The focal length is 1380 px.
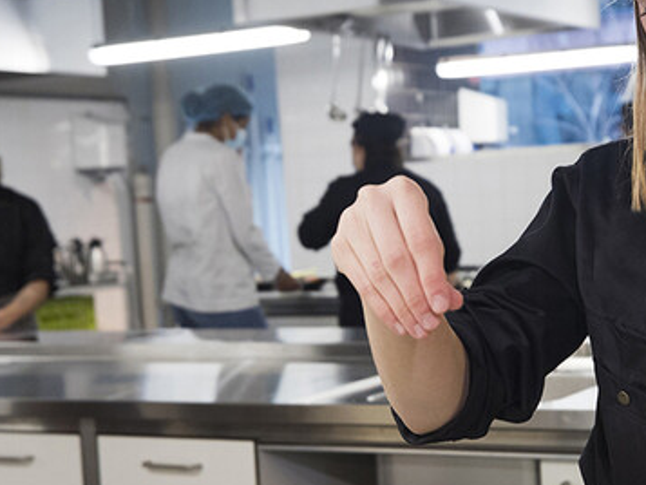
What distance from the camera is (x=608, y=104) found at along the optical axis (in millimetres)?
8787

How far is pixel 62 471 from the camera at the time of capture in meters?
3.15

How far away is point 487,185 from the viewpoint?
6.94m

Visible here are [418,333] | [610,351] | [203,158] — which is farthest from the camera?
[203,158]

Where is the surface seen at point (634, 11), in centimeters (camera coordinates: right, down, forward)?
(30, -22, 134)

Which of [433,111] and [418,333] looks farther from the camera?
[433,111]

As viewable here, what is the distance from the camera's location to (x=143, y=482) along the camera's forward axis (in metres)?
3.04

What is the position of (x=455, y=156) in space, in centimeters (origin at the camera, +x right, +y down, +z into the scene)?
(67, -43, 699)

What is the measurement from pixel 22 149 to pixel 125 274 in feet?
3.12

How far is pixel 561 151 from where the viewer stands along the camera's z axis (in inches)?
260

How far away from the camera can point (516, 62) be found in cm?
712

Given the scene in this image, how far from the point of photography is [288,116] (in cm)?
900

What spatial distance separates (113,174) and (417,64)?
2013mm

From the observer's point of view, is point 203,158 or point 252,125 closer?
point 203,158

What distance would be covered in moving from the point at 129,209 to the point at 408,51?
2040mm

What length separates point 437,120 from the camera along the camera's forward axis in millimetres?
8849

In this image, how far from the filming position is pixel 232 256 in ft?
19.1

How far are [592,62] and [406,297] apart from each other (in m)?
6.26

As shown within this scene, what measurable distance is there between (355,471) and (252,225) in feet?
9.06

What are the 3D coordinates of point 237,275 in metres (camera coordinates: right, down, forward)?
(-0.35, 0.14, 5.83)

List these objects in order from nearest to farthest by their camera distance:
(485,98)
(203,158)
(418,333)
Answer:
(418,333) → (203,158) → (485,98)

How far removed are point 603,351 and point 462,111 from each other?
7.20 metres

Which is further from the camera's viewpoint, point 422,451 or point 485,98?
point 485,98
